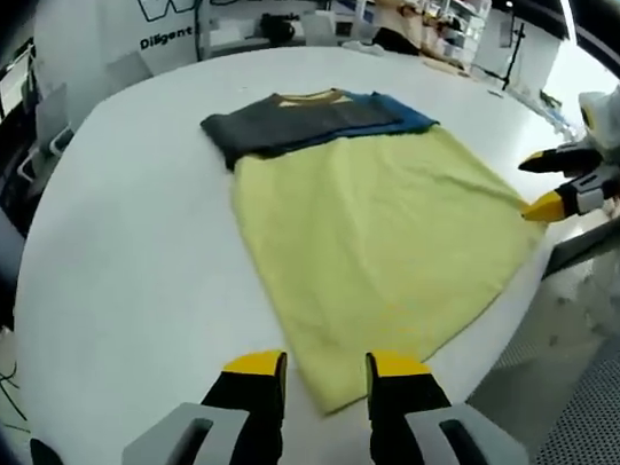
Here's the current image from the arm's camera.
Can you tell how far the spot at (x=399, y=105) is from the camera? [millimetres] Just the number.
379
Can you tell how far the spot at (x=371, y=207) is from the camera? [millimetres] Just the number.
218
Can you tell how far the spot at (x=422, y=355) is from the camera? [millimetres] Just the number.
135
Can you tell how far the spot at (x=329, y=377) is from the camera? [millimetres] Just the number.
127
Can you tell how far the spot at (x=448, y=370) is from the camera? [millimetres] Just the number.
127
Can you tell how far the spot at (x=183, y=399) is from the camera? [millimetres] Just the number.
112
